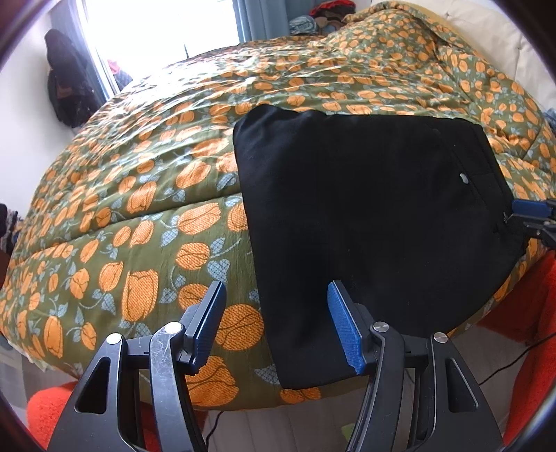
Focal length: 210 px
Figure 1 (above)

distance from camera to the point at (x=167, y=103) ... 0.447 m.
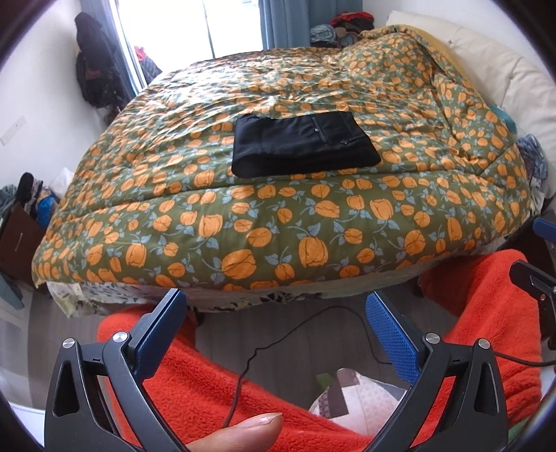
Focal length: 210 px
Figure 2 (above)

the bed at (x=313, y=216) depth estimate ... 0.358 m.
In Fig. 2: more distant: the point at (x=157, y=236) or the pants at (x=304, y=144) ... The pants at (x=304, y=144).
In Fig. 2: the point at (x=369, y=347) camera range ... 0.611 m.
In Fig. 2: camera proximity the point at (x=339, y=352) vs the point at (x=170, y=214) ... The point at (x=170, y=214).
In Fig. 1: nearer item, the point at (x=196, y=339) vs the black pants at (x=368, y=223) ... The point at (x=196, y=339).
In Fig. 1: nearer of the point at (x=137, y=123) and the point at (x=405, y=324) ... The point at (x=405, y=324).
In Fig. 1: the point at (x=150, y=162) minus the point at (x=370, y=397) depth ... 0.232 m.
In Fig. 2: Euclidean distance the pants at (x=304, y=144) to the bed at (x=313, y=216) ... 0.168 m.
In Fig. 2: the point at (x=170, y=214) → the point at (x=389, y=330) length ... 0.405 m.
